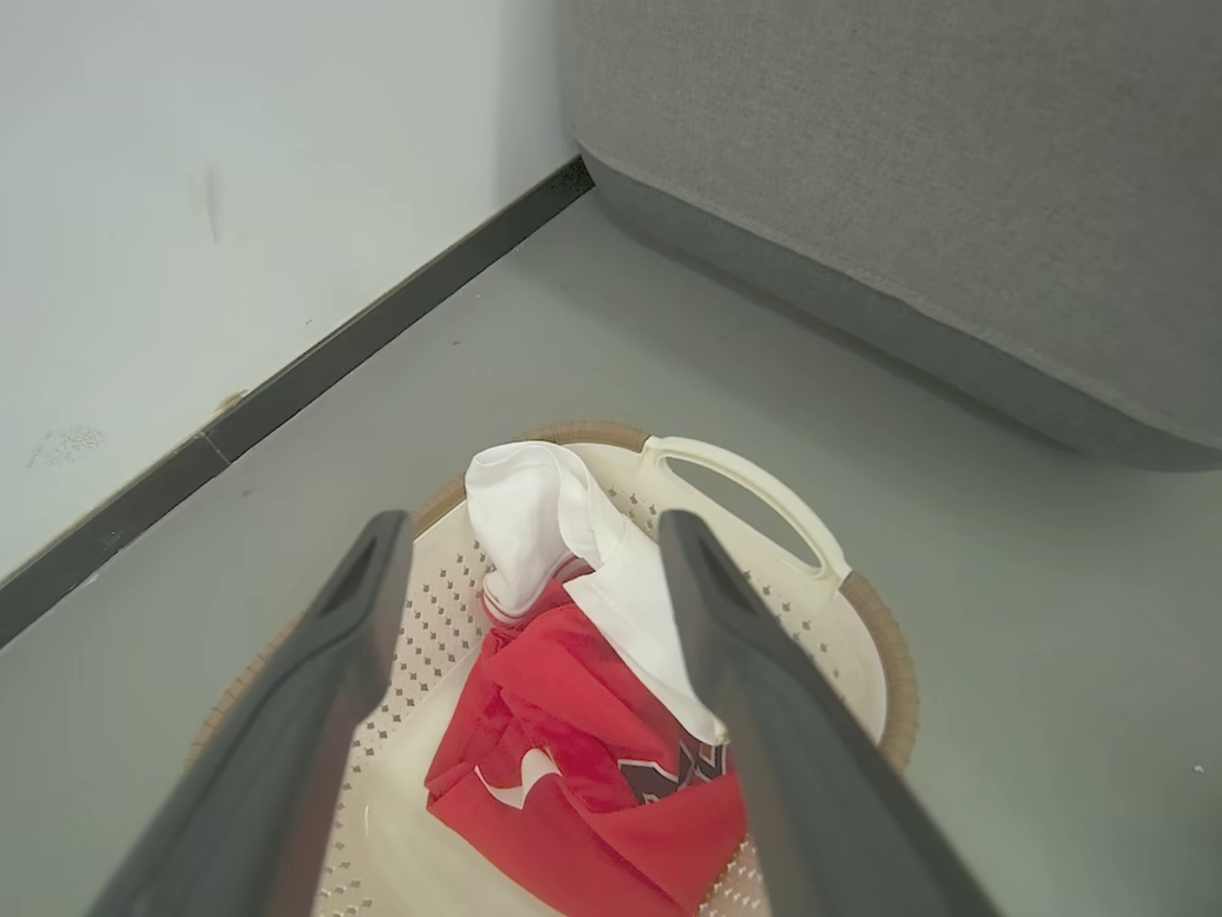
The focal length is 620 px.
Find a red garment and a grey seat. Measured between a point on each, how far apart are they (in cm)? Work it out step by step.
Red garment: pixel (615, 855), depth ≈ 31.8 cm
Grey seat: pixel (1034, 182), depth ≈ 32.3 cm
Offset across the image ≈ 41.9 cm
Depth offset = 32.3 - 31.8 = 0.5 cm
Straight-line distance = √(offset across the image² + depth offset²) = √(41.9² + 0.5²) = 41.9 cm
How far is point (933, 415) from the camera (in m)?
0.523
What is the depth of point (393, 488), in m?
0.516
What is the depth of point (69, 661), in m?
0.451
